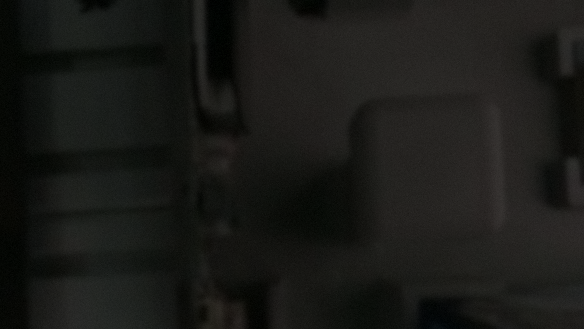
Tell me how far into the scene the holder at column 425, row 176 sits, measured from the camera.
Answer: 15.5 centimetres
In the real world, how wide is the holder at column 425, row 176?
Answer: 3.0 centimetres
